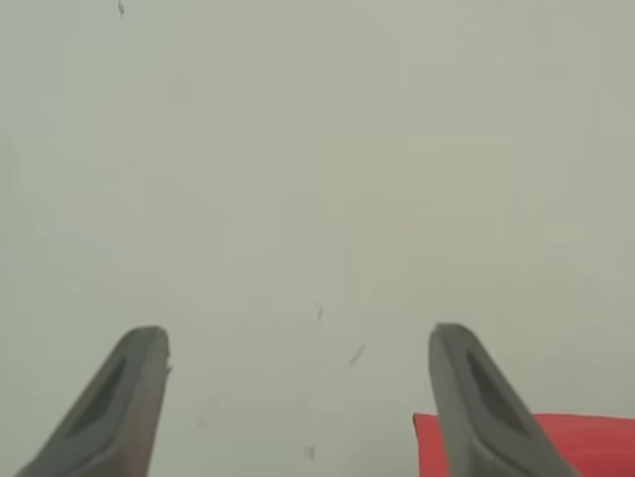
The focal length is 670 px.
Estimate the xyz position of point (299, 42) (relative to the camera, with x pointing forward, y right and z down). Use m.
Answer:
(0.452, -0.011, -0.126)

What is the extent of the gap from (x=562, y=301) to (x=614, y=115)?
0.442ft

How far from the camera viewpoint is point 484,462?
8.2cm

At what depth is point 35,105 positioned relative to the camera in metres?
0.46

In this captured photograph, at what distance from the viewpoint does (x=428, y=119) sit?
1.517 feet

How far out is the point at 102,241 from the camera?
0.48 meters

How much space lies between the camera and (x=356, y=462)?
519 millimetres

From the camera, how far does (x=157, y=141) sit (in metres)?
0.47

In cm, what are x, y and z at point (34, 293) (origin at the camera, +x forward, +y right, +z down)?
(48.9, -21.0, 4.1)

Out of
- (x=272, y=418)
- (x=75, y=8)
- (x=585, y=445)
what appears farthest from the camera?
(x=272, y=418)

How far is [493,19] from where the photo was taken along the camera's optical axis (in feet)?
1.47

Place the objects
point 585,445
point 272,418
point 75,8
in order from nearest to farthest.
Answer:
point 585,445, point 75,8, point 272,418

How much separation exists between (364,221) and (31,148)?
23.6 cm

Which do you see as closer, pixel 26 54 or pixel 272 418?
pixel 26 54

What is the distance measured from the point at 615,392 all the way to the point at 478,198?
0.20m

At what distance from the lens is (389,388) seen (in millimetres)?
505

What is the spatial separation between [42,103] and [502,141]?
31.4cm

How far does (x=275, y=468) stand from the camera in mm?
520

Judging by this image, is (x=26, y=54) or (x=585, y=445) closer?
(x=585, y=445)

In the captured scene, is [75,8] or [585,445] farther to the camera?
[75,8]

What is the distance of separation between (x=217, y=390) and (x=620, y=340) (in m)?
0.32

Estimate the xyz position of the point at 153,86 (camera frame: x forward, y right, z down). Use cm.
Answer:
(45.8, -10.9, -10.0)

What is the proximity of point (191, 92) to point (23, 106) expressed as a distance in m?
0.11
